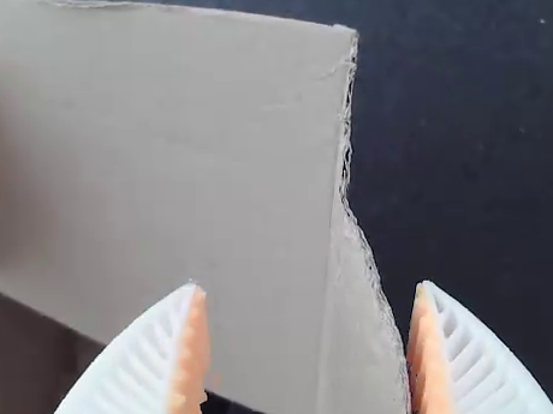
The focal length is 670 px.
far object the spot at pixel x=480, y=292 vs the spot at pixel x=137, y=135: spot at pixel x=480, y=292
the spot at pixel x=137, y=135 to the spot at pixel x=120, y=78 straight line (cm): 1.7
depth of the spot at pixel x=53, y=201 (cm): 21.3
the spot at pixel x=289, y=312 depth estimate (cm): 18.6
